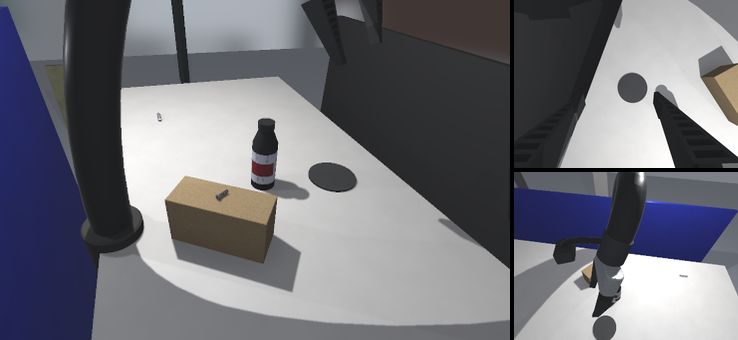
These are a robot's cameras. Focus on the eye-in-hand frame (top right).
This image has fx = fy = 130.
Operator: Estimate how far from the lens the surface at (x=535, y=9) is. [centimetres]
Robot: About 38.5 centimetres.
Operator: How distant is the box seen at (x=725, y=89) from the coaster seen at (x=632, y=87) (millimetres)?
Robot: About 241 millimetres.
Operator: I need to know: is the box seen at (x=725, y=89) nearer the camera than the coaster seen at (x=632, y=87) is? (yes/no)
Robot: Yes.
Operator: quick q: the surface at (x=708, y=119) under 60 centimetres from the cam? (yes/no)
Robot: Yes.
